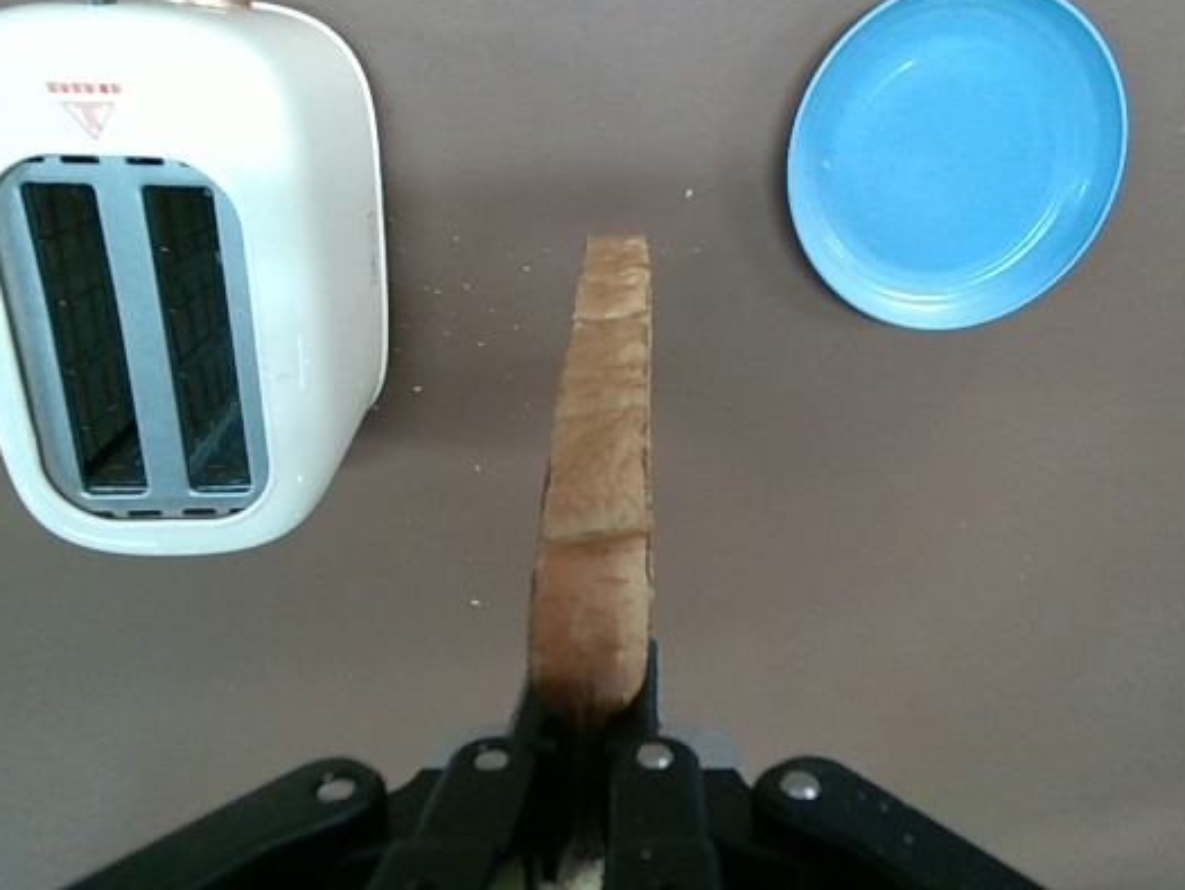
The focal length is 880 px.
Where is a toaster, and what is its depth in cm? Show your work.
Location: (156, 168)
Edge pixels: (155, 1), (155, 552)
Size in the image = 552 - 1 = 551 px
Physical size ~ 21.8 cm
Distance = focal length * physical size / size in the image = 880 * 21.8 / 551 = 34.8 cm
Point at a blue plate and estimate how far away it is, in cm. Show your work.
Location: (960, 134)
Edge pixels: (827, 281), (1087, 20)
Size in the image = sqrt((1087 - 827)**2 + (281 - 20)**2) = 368 px
Physical size ~ 19.8 cm
Distance = focal length * physical size / size in the image = 880 * 19.8 / 368 = 47.3 cm
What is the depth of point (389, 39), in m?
0.46
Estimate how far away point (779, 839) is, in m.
0.10
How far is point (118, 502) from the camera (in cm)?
36.0
